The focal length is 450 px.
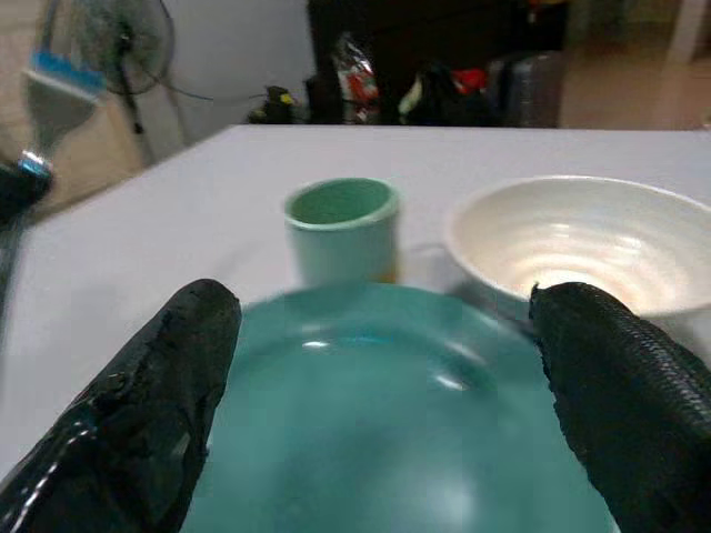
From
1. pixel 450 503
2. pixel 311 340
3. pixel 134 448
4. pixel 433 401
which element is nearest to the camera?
pixel 134 448

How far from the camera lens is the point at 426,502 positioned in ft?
0.670

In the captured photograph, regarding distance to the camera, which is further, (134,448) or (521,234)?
(521,234)

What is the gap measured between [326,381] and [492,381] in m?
0.096

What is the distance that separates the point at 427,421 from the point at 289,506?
0.081 m

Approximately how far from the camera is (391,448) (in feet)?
0.755

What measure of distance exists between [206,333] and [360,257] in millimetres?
211

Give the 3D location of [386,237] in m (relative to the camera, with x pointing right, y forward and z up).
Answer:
(0.020, 0.293, 0.016)

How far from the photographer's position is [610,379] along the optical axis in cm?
7.2

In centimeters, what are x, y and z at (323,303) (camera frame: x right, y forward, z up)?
(-2.1, 30.2, -2.8)

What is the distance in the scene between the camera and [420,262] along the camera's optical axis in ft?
1.238

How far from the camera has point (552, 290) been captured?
3.65 inches

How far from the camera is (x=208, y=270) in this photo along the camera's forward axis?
41.1 cm

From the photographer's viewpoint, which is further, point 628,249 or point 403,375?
point 628,249

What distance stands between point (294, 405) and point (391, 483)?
72 millimetres

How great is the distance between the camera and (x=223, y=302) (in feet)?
0.307

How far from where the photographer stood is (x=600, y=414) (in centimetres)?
7.5

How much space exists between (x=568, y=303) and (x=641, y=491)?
1.28 inches

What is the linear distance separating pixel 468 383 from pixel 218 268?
0.257m

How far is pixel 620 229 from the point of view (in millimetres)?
317

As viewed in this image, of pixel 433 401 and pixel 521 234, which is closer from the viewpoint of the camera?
pixel 433 401

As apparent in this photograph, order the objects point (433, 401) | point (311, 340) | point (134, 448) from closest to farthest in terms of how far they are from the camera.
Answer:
point (134, 448) < point (433, 401) < point (311, 340)

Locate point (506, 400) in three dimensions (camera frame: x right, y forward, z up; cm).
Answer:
(7.7, 22.8, -7.1)
